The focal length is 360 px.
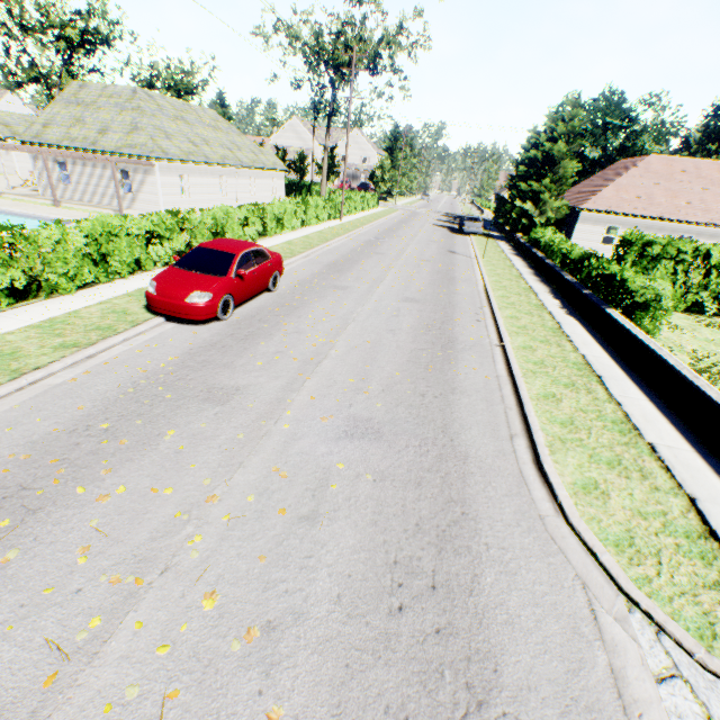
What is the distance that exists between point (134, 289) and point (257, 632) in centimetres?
1058

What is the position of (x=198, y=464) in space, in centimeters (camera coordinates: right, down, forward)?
(-229, 147, 510)

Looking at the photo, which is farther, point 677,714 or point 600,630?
point 600,630

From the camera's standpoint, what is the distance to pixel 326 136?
147ft

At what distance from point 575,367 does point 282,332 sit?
25.0ft

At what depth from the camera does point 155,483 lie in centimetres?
473

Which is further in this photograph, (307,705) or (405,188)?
(405,188)

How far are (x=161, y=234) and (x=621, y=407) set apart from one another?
1488cm

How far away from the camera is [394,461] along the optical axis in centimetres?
558

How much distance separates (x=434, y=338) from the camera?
10.2 metres

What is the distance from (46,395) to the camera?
613 centimetres

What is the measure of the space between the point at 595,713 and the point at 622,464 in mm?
3947

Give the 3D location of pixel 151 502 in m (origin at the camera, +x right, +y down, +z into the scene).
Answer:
(-2.59, 1.77, 4.46)

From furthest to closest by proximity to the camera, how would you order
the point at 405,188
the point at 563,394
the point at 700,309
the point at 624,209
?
the point at 405,188 > the point at 624,209 > the point at 700,309 > the point at 563,394

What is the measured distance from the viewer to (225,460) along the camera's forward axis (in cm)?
521

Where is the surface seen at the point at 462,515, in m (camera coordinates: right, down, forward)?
(1.37, 2.07, 4.79)

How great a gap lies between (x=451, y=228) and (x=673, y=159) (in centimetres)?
1784

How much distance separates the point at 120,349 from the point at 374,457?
239 inches

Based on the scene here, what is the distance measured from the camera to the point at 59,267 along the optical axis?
9.56 metres

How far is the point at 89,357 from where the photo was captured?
736cm

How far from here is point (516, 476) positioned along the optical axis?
5.60m

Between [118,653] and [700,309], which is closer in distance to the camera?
[118,653]

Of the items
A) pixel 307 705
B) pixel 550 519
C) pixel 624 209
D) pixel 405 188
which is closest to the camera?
pixel 307 705
